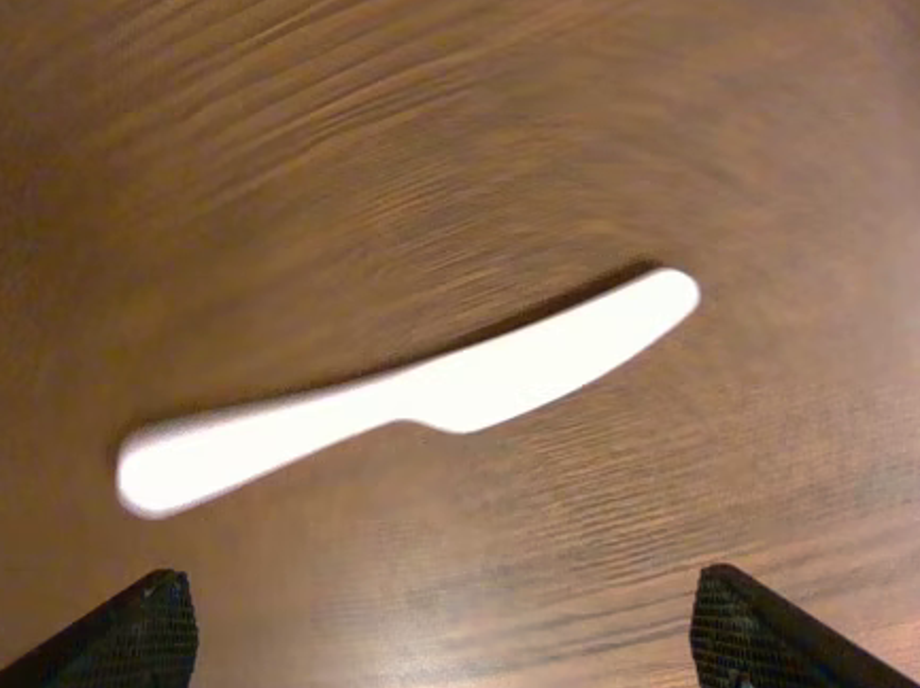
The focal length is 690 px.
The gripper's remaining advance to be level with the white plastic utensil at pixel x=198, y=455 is 10.4cm.
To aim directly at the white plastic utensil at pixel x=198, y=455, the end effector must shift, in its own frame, down.
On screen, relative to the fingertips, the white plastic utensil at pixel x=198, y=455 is higher.
